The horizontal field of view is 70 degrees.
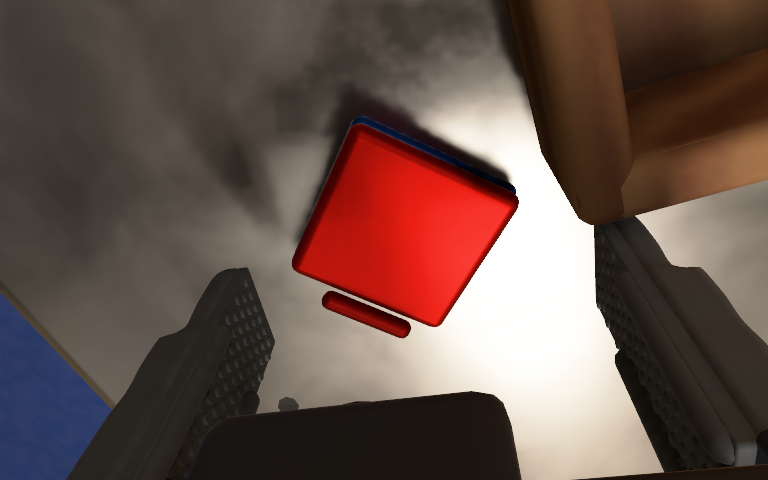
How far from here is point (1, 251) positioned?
21.3 centimetres

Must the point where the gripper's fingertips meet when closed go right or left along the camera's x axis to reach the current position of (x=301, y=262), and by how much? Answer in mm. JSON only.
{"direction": "left", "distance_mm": 39}

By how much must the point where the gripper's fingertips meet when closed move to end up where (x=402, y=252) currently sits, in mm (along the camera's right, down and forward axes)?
(-4, -8, 29)

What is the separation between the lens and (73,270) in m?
0.215

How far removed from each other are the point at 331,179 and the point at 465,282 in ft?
0.192

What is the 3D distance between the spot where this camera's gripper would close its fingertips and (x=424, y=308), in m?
0.042

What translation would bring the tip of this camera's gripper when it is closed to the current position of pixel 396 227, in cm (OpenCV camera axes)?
(-0.6, -1.7, 2.5)

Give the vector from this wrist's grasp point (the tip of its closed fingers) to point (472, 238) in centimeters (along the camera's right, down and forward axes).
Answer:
(1.9, -1.3, 2.5)

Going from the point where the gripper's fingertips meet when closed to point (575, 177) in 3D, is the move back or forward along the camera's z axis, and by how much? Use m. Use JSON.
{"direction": "back", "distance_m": 0.033}

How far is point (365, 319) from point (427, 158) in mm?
61

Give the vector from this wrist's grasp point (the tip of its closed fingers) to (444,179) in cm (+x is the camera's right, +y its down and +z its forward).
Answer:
(0.8, -3.1, 1.5)

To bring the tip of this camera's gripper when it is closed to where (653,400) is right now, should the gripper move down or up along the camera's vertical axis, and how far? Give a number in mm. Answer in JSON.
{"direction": "down", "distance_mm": 21}

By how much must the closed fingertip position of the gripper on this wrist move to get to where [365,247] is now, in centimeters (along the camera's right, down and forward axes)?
(-1.7, -1.0, 2.9)

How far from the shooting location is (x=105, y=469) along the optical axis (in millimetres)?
98

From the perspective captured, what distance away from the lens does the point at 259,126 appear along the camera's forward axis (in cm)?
18.3

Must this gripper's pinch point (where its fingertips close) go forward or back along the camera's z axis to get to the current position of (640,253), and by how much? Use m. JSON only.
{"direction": "back", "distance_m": 0.033}

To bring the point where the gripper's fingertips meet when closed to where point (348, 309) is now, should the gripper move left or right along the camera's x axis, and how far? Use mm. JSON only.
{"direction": "left", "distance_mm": 23}

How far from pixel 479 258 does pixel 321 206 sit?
0.056 metres

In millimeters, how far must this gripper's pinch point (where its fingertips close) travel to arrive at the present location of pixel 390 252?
32

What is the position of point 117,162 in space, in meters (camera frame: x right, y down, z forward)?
(-0.093, -0.027, 0.192)
